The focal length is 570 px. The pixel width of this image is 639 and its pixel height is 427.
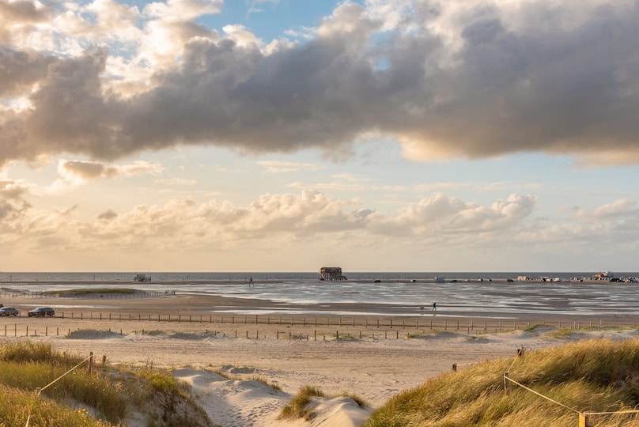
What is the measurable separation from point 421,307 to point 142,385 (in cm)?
6944

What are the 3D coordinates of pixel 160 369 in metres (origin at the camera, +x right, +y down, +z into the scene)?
(-6.66, 6.56, 23.04)

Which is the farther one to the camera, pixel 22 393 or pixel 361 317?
pixel 361 317

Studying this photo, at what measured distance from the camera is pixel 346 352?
1435 inches

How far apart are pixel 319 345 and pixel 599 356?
2761 cm

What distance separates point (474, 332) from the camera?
48.6 meters

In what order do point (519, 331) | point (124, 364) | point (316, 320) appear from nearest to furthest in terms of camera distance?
point (124, 364)
point (519, 331)
point (316, 320)

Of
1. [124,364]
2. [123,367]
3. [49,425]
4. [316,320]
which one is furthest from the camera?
[316,320]

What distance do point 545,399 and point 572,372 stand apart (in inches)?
109

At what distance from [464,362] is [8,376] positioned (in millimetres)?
24822

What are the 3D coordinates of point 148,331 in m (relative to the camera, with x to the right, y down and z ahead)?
(-14.32, 9.96, 46.26)

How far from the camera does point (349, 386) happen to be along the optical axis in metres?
23.7

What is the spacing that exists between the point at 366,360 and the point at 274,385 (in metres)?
12.3

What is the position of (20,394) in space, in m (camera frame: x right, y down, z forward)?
(-5.12, 3.12, 9.26)

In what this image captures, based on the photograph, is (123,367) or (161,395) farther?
(123,367)

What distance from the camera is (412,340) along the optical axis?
4264 cm

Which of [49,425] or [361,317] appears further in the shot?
[361,317]

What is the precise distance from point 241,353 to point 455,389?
85.5 feet

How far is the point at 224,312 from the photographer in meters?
72.7

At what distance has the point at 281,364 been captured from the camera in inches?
1226

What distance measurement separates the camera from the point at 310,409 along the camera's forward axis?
15.3 meters

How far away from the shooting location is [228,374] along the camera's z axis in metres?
25.7

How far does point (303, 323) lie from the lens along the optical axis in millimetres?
57384
